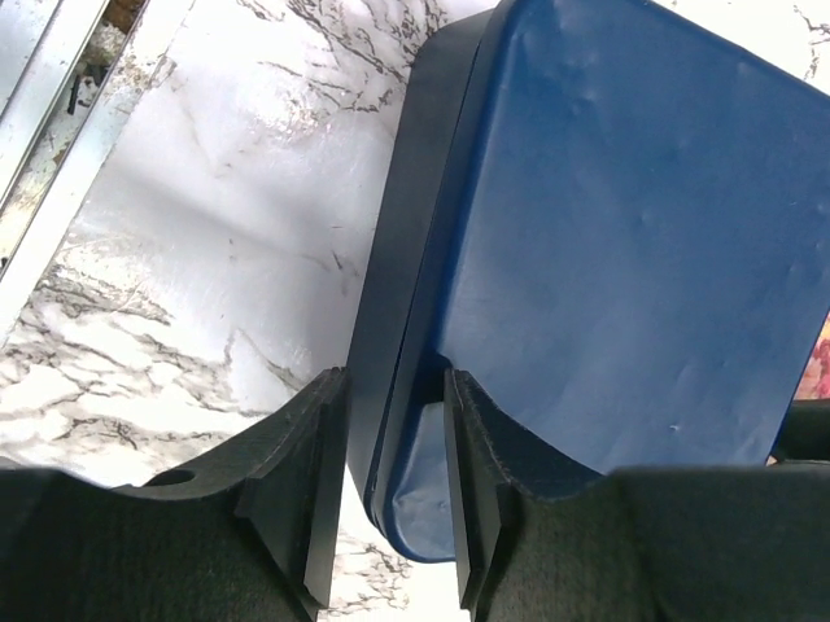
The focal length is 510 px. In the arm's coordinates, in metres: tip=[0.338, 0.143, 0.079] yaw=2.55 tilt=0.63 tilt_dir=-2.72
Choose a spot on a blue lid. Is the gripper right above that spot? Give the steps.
Blue lid: at (632, 275)
Where the gripper would land: (380, 360)
Offset right in the picture ~ 0.085 m
Offset up in the picture ~ 0.024 m
Picture right, in the arm's axes = (cos(yaw), sin(yaw)) = (cos(2.55), sin(2.55)) = (-0.830, 0.558)
Picture up, in the arm's axes = (-sin(yaw), cos(yaw)) = (-0.558, -0.830)
Move = offset right * picture right + offset up * picture up = 0.085 * (-0.830, 0.558) + 0.024 * (-0.558, -0.830) = (-0.084, 0.028) m
Target = tip + move = (0.338, 0.143) + (-0.084, 0.028) = (0.254, 0.171) m
Length of the move = sqrt((-0.084)**2 + 0.028**2) = 0.089 m
Lined up (within 0.02 m)? 0.089 >= 0.02, so no
